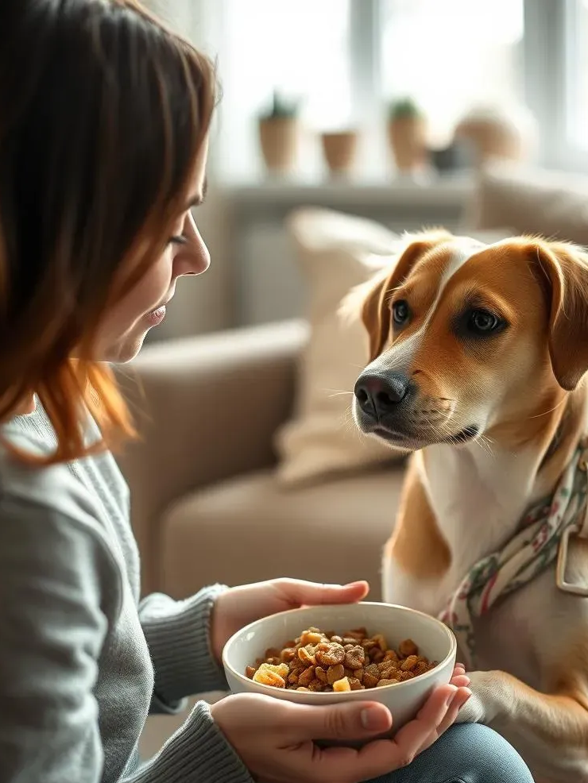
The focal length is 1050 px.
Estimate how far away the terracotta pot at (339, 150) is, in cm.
302.7
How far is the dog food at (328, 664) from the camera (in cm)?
92.4
